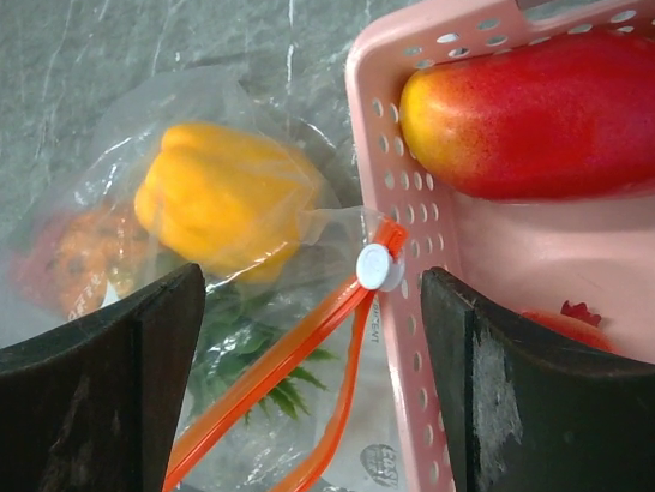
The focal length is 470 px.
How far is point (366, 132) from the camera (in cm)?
18.1
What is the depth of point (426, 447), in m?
0.183
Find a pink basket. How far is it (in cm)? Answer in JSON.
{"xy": [602, 252], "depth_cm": 21.1}
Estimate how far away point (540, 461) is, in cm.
6.7
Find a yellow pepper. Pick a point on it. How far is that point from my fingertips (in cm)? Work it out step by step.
Where the fingertips would meet: at (320, 272), depth: about 14.9 cm
Yellow pepper: at (223, 192), depth: about 20.9 cm
Ahead = object depth - fingertip depth = 20.9 - 14.9 = 6.0 cm
Right of the fingertips: about -4.4 cm
Down from the fingertips: about -2.8 cm
Total distance = sqrt(ahead^2 + right^2 + down^2) = sqrt(6.0^2 + (-4.4)^2 + (-2.8)^2) = 7.9 cm
